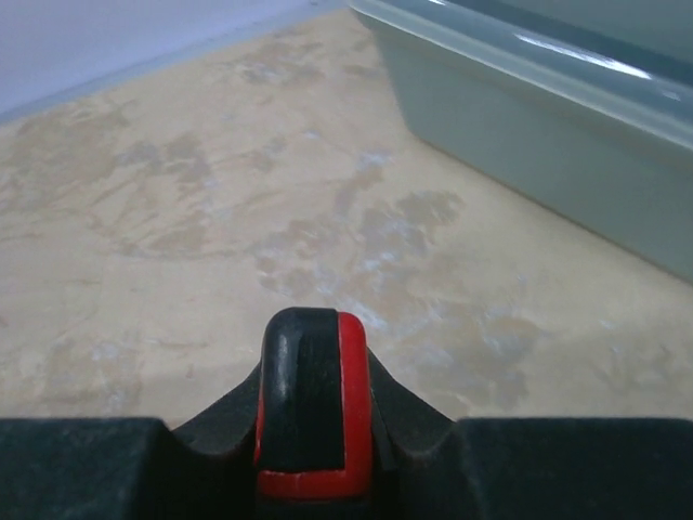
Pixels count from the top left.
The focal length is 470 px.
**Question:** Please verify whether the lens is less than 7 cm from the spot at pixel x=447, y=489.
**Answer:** yes

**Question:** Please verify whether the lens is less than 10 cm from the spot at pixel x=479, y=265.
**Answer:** no

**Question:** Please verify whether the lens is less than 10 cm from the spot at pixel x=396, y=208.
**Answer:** no

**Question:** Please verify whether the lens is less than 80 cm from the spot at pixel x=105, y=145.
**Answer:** yes

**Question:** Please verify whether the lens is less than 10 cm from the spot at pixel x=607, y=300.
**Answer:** no

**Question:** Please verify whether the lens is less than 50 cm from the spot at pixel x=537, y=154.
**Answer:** yes

